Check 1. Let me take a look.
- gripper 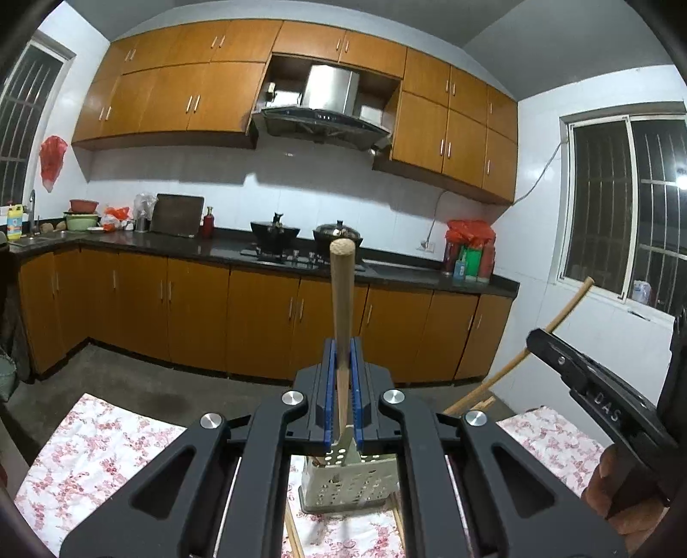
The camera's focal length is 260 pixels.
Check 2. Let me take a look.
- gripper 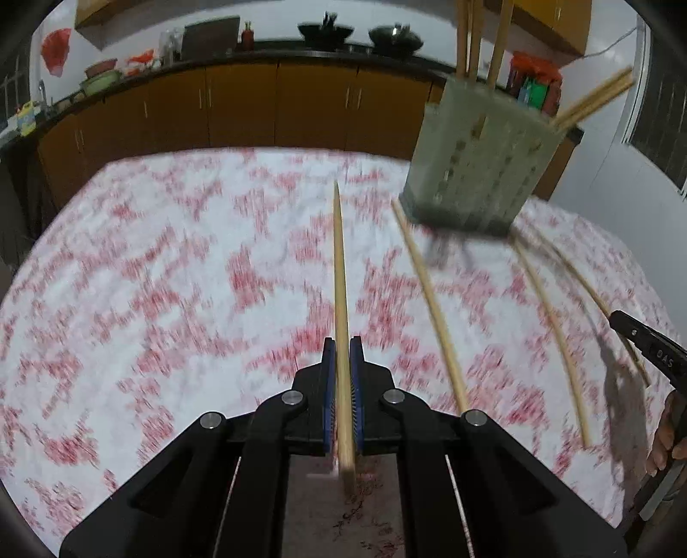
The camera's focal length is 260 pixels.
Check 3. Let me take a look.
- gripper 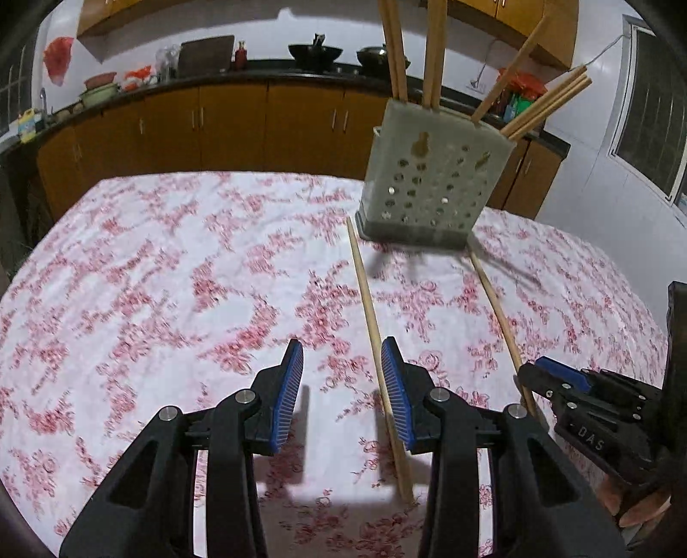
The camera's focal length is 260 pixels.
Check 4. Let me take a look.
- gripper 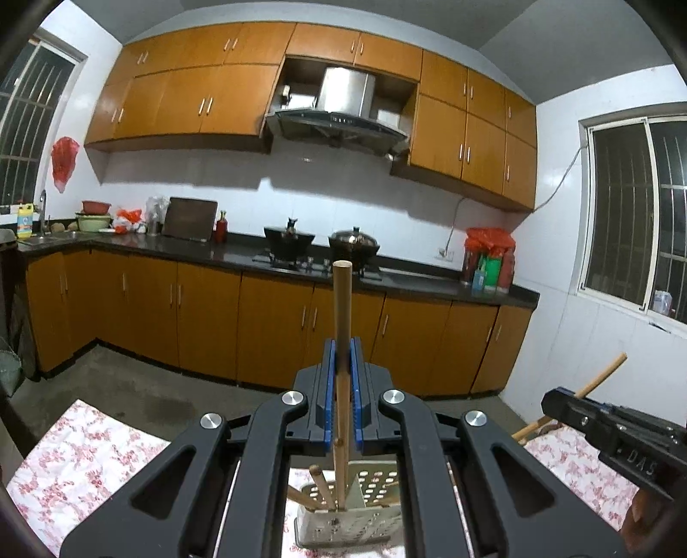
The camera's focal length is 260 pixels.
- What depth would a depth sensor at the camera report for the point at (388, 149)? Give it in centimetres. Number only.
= 164
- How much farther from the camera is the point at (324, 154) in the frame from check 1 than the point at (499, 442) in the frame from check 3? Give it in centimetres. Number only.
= 175
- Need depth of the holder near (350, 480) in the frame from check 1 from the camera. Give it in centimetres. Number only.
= 25
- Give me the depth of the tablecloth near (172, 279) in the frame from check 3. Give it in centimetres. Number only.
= 19
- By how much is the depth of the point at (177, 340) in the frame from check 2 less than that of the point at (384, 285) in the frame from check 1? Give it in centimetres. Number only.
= 136
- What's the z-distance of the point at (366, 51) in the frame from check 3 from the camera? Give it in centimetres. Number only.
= 108
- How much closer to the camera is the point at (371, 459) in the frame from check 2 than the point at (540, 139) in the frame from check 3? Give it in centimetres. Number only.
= 109
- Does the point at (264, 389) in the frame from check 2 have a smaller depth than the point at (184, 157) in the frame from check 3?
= Yep
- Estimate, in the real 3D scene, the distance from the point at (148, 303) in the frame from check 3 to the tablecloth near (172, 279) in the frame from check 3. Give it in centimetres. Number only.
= 3
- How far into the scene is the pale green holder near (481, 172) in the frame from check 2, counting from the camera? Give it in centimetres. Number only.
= 20
